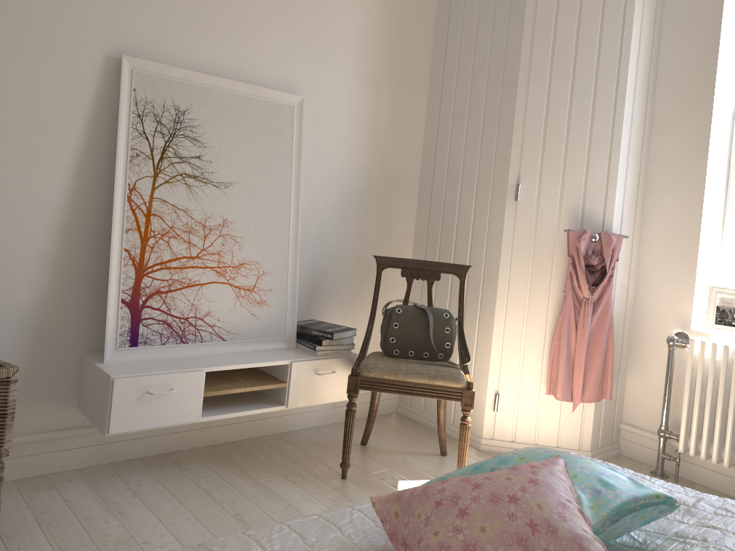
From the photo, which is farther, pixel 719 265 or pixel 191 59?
pixel 719 265

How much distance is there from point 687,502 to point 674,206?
6.64ft

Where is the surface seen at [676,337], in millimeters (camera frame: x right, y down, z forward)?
(1446, 288, 3043)

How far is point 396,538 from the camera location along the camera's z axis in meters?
1.17

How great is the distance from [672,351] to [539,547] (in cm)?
235

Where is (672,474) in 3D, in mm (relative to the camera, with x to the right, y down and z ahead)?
(1449, 940, 3159)

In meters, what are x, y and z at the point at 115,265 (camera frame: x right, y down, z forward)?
(-0.95, -0.04, 2.43)

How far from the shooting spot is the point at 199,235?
2644mm

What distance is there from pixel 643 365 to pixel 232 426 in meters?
2.03

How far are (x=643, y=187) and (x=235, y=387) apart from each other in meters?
2.20

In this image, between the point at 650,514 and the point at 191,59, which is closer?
the point at 650,514

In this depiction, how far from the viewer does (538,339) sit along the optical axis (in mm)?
3155

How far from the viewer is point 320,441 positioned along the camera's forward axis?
311 cm

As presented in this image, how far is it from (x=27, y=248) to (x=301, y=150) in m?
1.21

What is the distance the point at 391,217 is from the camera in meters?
3.45

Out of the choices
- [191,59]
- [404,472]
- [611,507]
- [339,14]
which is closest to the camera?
[611,507]

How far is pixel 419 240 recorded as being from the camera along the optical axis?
3551 millimetres

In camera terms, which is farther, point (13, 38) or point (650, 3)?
point (650, 3)

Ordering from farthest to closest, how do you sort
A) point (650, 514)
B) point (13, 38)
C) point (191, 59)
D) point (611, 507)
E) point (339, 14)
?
point (339, 14), point (191, 59), point (13, 38), point (650, 514), point (611, 507)

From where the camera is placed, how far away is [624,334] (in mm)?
3276

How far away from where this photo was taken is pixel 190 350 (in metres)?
2.64

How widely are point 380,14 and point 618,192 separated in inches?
58.7

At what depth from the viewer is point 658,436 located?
3.20m
